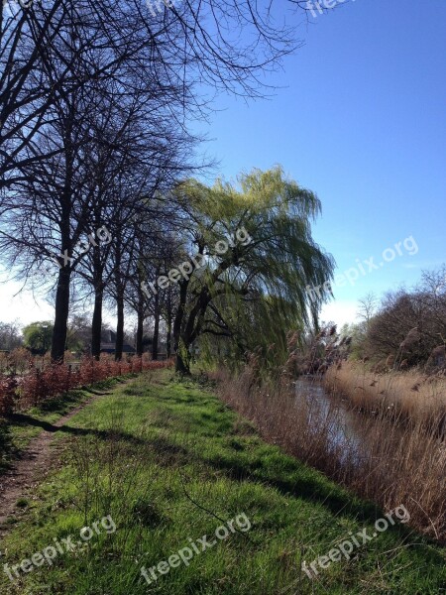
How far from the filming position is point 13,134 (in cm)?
748

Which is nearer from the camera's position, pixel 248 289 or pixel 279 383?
pixel 279 383

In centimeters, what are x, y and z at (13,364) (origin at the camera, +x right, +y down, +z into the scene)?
(-585, 187, 1377)

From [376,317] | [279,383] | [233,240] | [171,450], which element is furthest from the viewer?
[376,317]

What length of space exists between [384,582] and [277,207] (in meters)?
17.7

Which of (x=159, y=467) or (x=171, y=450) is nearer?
(x=159, y=467)

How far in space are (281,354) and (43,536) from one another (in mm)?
14520

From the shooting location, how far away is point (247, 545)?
3619 mm

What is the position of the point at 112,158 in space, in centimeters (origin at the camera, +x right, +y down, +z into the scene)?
(-141, -177, 629)

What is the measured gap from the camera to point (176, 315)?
72.8 feet

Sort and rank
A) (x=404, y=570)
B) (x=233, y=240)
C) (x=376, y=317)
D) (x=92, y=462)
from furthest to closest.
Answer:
(x=376, y=317) > (x=233, y=240) > (x=92, y=462) > (x=404, y=570)

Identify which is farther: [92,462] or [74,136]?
[74,136]

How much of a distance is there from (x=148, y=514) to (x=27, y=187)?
4.92m

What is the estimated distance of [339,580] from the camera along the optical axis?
3.38m

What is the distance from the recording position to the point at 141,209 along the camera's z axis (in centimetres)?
752

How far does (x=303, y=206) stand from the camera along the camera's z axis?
20.5 metres

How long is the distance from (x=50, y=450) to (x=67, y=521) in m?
3.28

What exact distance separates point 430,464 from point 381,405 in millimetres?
1643

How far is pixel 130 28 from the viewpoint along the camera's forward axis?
4.84 m

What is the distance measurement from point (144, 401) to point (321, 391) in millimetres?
5535

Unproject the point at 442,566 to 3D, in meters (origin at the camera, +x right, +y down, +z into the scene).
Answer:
(1.75, 2.14, 3.93)

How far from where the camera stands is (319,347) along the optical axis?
7.47 meters

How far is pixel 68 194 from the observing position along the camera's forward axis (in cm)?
688
